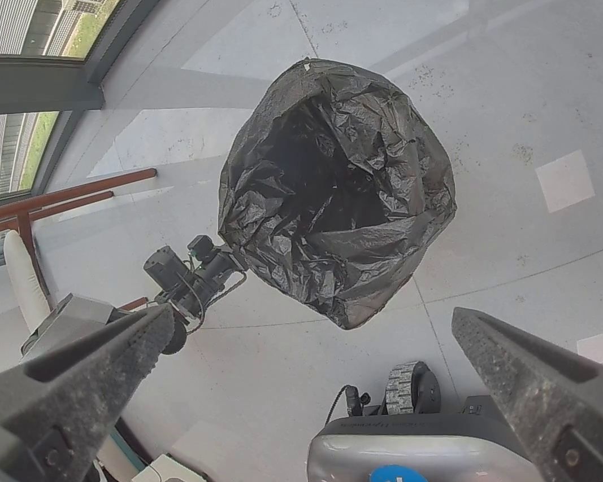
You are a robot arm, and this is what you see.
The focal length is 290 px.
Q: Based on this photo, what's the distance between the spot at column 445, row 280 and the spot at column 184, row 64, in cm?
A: The estimated distance from the spot at column 184, row 64 to the spot at column 445, row 280 is 75.6 cm.
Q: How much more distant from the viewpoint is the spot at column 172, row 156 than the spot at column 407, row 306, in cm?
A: Compared with the spot at column 407, row 306, the spot at column 172, row 156 is farther from the lens by 17.5 cm.
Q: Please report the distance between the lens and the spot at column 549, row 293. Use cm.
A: In camera coordinates, the spot at column 549, row 293 has a depth of 41.6 cm.
